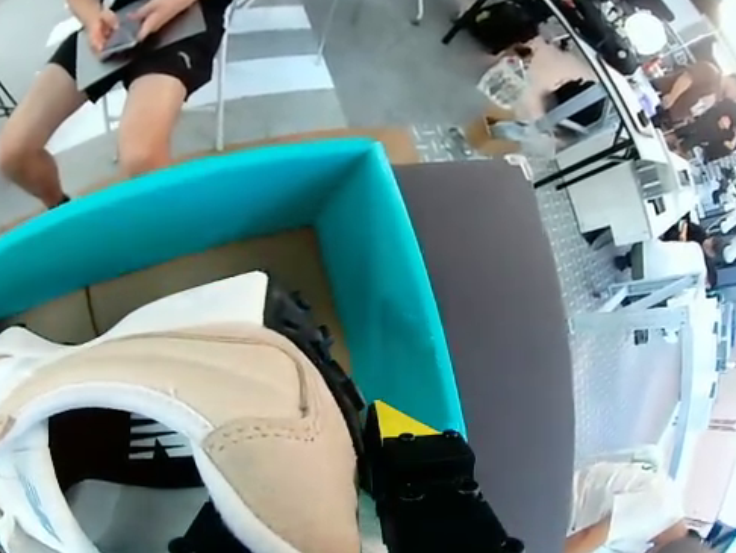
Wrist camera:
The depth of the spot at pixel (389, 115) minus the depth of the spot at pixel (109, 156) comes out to 0.442 meters.
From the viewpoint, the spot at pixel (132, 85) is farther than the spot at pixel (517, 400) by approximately 0.073 meters.
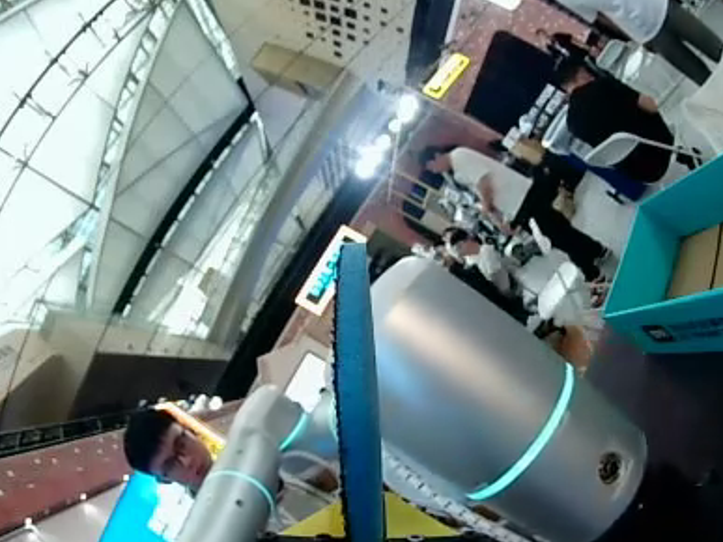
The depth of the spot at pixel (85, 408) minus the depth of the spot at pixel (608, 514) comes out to 4.046 meters.
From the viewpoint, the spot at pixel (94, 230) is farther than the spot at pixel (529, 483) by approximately 3.958 meters.
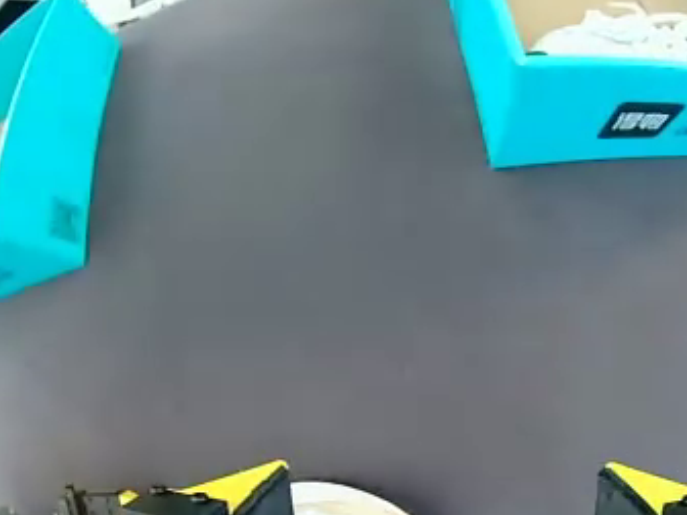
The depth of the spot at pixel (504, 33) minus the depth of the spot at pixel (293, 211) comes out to -0.154 meters.
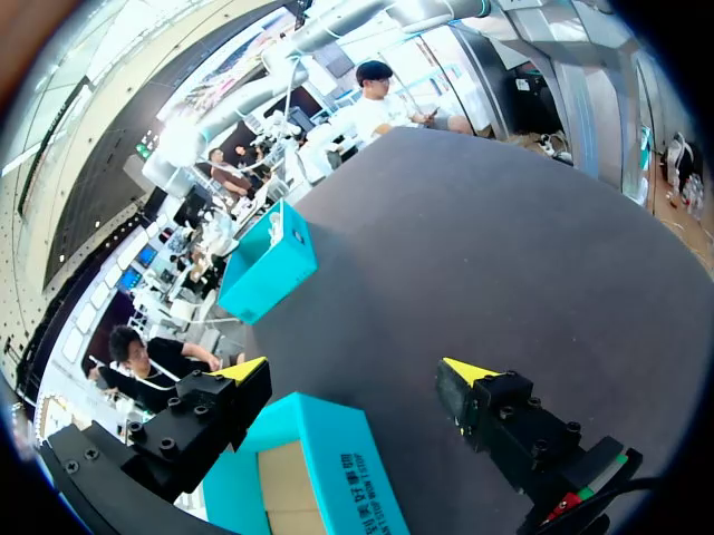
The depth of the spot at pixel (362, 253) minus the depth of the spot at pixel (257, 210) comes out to -1.448 meters.
